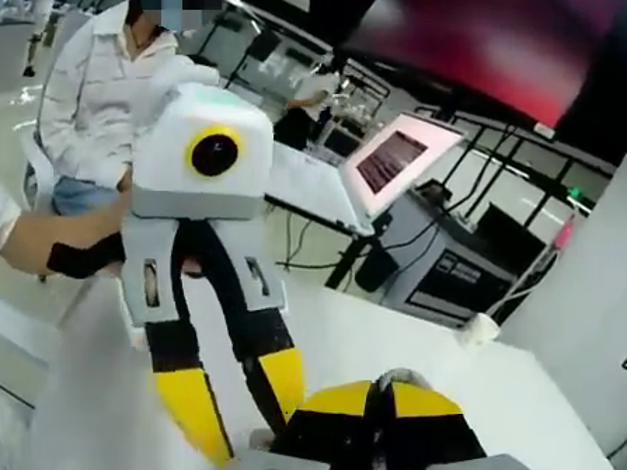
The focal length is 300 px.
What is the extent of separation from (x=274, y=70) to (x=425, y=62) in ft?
19.542

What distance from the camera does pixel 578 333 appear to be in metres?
1.579

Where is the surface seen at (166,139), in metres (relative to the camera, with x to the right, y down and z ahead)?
(-0.069, -0.043, 0.119)

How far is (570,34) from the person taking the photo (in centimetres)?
24.8

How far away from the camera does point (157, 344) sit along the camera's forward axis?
10.6 cm

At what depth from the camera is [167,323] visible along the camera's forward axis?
0.374 ft

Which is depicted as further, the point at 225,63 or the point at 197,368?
the point at 225,63

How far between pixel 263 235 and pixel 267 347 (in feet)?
0.224

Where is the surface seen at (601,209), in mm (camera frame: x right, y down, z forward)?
(2449, -265, 1656)

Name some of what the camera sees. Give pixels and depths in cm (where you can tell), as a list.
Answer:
- laptop (390, 164): 56.5 cm
- seated person (101, 94)
- paper cup (476, 330): 58.1 cm

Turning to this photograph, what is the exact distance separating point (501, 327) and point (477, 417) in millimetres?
2396

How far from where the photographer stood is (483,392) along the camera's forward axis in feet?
1.532

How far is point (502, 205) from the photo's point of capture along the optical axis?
3577 mm

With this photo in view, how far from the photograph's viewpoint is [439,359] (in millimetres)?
510

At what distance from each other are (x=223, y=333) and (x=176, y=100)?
0.948 feet

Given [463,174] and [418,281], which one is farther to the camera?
[463,174]

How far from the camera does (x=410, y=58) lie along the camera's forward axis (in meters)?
0.496

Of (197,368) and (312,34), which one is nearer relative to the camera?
(197,368)
